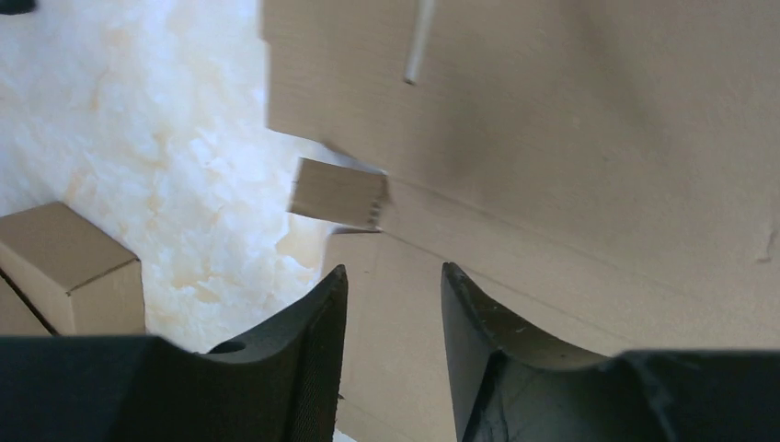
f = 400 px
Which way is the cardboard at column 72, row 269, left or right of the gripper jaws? Left
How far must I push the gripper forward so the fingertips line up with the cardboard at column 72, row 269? About 7.3 cm
